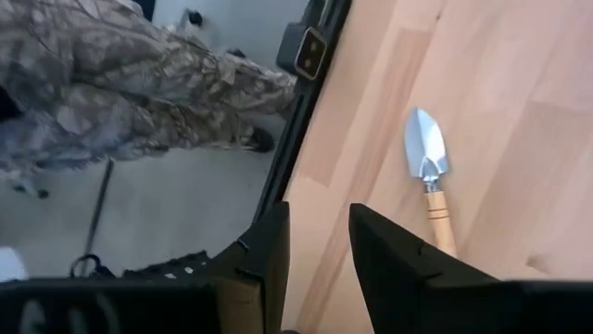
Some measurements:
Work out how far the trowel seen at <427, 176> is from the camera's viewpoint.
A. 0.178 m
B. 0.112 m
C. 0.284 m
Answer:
C.
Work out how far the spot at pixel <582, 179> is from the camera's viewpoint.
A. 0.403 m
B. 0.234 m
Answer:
B.
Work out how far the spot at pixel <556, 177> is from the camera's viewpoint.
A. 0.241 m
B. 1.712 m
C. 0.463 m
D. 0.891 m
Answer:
A.
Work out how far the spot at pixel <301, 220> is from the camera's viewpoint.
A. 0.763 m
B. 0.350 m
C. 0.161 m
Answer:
B.
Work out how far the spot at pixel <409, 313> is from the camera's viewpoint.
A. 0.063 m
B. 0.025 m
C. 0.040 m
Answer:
A.
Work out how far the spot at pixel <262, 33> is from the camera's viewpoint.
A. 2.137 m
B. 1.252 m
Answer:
B.
